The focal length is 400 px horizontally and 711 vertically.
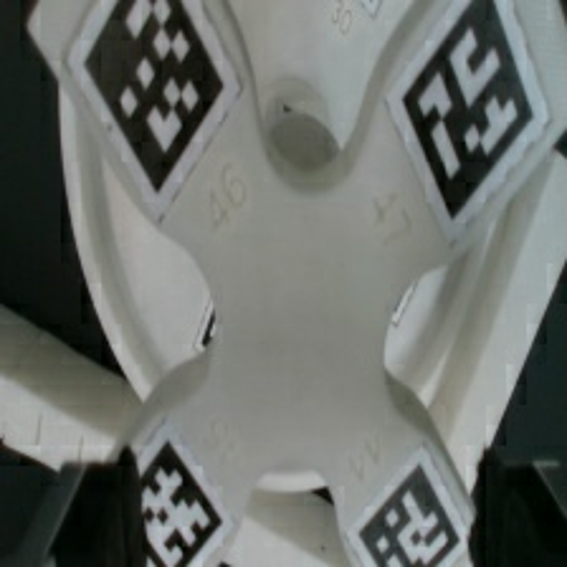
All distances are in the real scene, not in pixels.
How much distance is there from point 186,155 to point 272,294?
25 mm

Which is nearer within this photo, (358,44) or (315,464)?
(315,464)

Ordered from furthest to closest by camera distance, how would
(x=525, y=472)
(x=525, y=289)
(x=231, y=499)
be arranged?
1. (x=525, y=289)
2. (x=231, y=499)
3. (x=525, y=472)

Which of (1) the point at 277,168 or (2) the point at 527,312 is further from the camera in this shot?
(2) the point at 527,312

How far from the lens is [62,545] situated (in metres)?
0.067

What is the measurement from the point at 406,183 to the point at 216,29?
0.143ft

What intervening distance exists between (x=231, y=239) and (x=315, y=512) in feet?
0.529

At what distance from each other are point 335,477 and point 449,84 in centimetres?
5.8

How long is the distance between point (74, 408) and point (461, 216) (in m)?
0.184

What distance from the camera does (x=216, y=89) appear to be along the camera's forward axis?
0.270ft

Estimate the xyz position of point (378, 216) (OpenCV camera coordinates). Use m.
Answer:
(0.020, -0.008, 0.088)

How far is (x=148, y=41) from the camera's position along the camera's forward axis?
81 mm

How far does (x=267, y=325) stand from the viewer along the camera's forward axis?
0.093m

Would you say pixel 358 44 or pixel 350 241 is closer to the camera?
pixel 350 241

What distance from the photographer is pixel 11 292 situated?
0.209 m

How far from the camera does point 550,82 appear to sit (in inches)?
3.23

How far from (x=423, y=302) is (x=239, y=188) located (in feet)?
0.487

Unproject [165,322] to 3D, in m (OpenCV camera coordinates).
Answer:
(-0.063, 0.013, 0.208)

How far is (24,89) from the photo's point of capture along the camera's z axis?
0.189 meters

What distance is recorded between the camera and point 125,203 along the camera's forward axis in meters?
0.195

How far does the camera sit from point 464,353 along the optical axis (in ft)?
0.646

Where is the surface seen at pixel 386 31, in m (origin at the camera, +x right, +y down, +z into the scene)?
(0.045, -0.063, 0.182)

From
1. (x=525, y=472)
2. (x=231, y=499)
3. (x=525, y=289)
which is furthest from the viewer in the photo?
(x=525, y=289)
